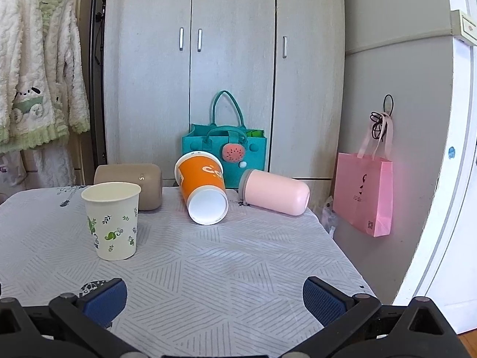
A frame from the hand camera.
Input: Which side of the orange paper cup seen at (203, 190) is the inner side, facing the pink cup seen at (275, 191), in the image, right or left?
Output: right
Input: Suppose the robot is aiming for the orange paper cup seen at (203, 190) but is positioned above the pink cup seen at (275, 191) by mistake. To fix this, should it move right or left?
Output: left
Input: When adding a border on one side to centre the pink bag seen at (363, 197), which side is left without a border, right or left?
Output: left
